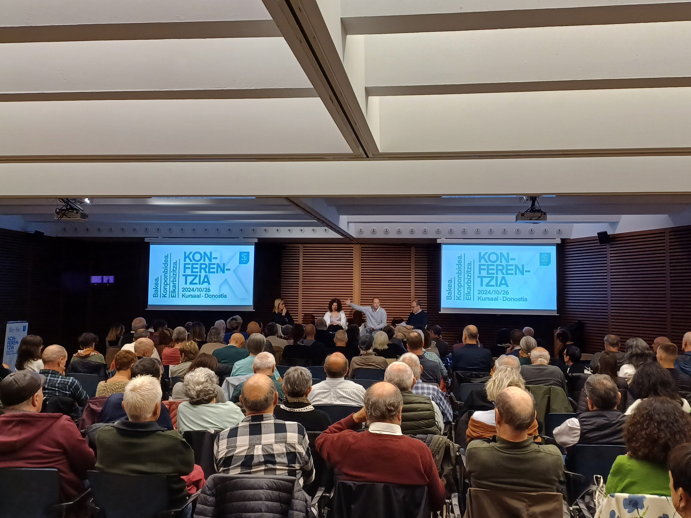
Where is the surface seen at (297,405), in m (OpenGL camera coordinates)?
(-0.30, -0.94, -3.39)

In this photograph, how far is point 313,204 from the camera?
21.6 ft

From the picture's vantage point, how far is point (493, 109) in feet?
11.7

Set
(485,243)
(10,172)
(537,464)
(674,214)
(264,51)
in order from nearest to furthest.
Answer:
(537,464)
(264,51)
(10,172)
(674,214)
(485,243)

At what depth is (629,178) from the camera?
4.31 m

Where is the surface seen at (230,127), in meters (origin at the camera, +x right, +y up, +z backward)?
(-0.82, 0.95, -3.82)

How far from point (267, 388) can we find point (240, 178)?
2537 millimetres

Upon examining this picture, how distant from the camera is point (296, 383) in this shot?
3.36 m

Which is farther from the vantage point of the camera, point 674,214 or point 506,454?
point 674,214

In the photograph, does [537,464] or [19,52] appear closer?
[537,464]

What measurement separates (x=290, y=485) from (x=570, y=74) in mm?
2478

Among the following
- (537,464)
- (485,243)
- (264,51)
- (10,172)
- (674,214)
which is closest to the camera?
(537,464)

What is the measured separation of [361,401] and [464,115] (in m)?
2.25

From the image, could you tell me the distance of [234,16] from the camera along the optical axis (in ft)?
7.39

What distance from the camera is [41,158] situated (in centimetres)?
412

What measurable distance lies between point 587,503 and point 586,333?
7663mm

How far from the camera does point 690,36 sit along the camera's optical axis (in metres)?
2.61

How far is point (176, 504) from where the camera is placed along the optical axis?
8.33 feet

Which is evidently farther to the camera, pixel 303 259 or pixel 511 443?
pixel 303 259

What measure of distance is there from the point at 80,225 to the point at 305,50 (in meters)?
10.4

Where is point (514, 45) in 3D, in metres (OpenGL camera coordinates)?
(0.89, 1.12, -2.74)

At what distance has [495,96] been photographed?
140 inches

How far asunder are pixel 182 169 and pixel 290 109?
5.34 ft
